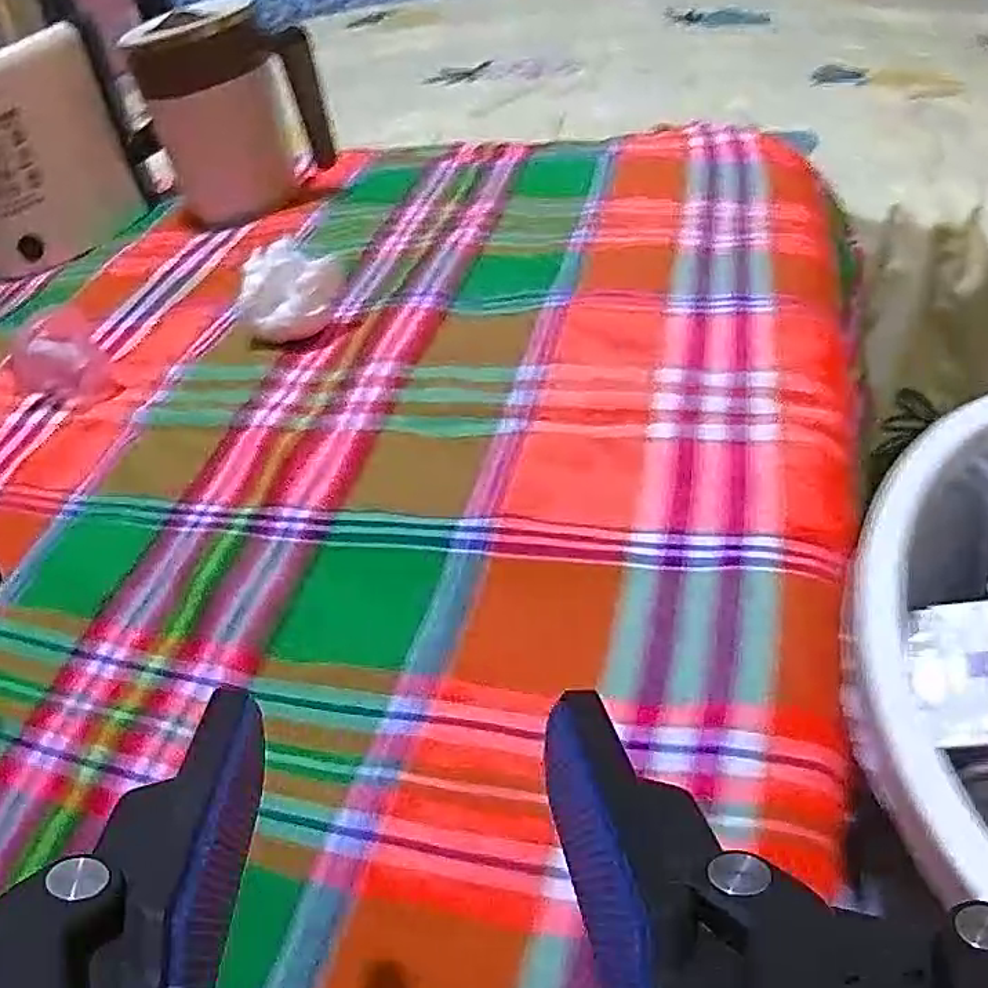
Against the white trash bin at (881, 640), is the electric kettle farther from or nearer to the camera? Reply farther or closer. farther
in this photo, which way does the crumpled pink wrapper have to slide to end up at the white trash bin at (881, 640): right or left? right
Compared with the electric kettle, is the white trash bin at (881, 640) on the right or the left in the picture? right
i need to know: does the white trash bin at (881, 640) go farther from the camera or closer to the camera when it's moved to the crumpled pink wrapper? farther
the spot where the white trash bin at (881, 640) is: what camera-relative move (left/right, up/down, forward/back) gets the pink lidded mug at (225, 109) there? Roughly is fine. right: 22 cm, down: 27 cm and back: 27 cm
